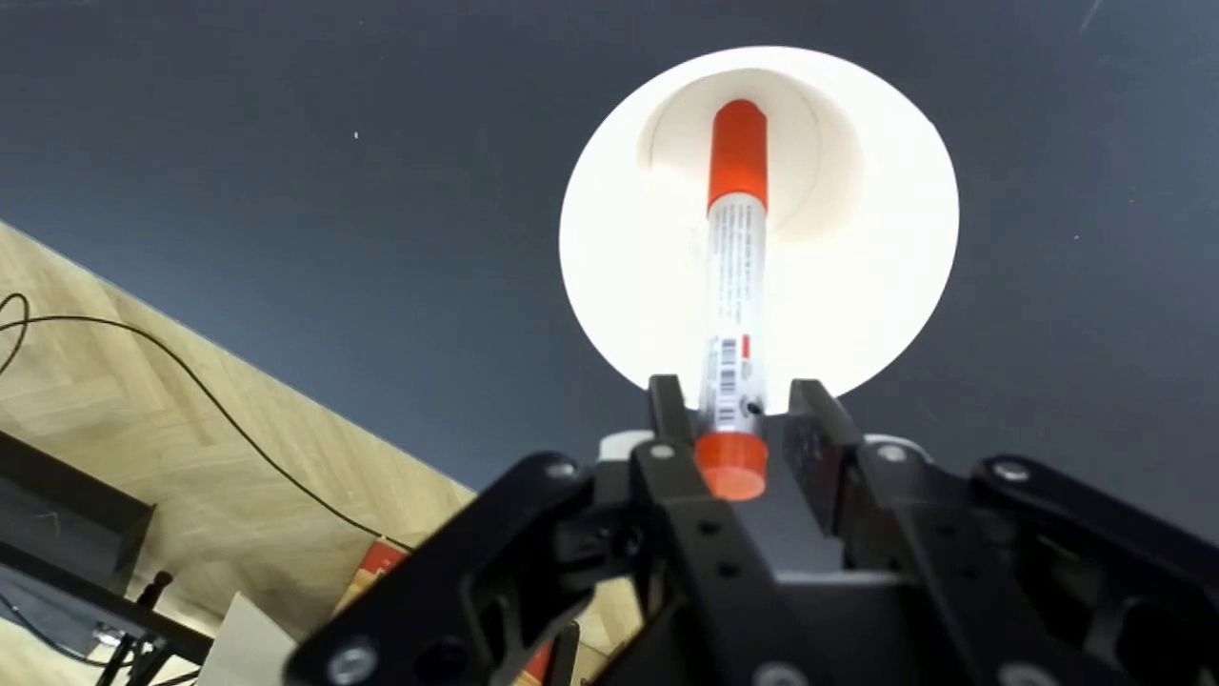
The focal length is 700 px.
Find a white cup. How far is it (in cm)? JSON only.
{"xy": [877, 237], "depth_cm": 18.1}
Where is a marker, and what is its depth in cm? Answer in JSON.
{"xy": [739, 249], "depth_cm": 19.2}
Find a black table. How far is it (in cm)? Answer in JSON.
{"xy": [286, 191], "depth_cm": 28.6}
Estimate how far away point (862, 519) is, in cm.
12.3
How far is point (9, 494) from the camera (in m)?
1.36
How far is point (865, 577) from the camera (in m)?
0.10
